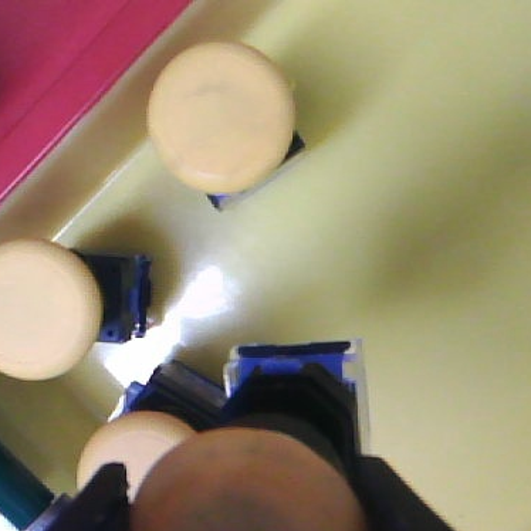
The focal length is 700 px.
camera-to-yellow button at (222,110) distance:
7.1 inches.
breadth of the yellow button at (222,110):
1.5 inches.
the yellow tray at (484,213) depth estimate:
9.8 inches.
